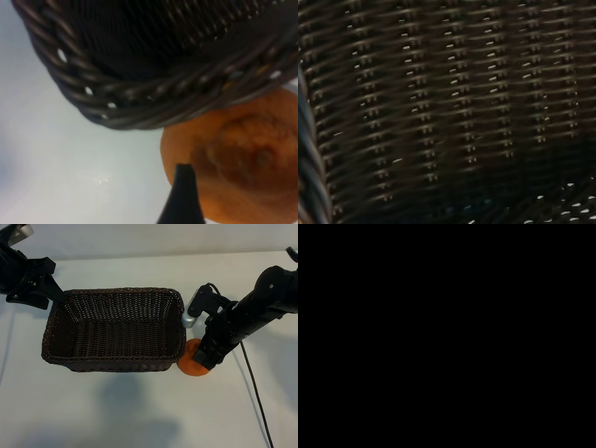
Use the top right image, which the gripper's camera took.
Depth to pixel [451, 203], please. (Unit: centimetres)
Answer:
16.9
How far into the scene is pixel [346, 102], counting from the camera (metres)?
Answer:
0.149
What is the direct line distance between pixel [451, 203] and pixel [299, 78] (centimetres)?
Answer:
8.4
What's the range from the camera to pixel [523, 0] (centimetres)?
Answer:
17.0
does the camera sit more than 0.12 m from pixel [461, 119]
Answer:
yes
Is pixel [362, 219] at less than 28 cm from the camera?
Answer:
yes
